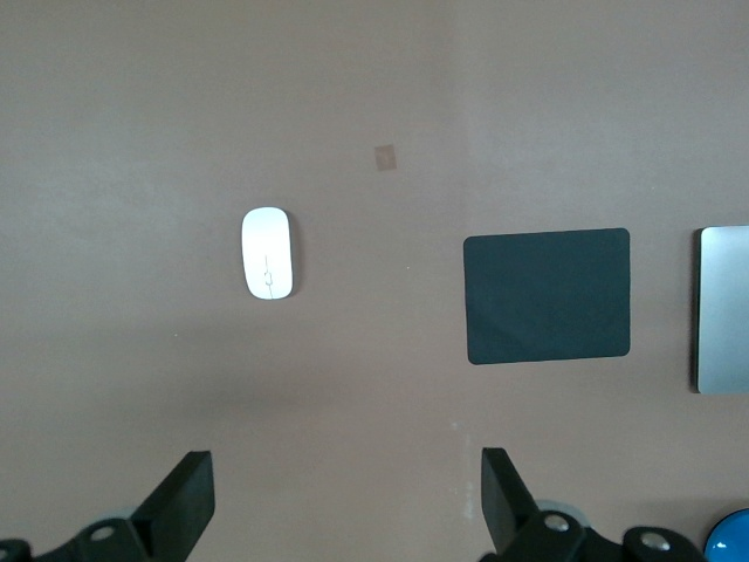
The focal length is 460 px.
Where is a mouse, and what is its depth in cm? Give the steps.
Location: (266, 233)
Edge pixels: (263, 207), (270, 298)
Size in pixels = √((270 - 263)² + (298 - 207)²) = 91 px
Actual size ≈ 11.2 cm
Depth = focal length × actual size / size in pixels = 460 × 11.2 / 91 = 56.6 cm
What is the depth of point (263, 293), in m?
0.56
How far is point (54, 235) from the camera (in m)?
0.56
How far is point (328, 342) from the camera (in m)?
0.58
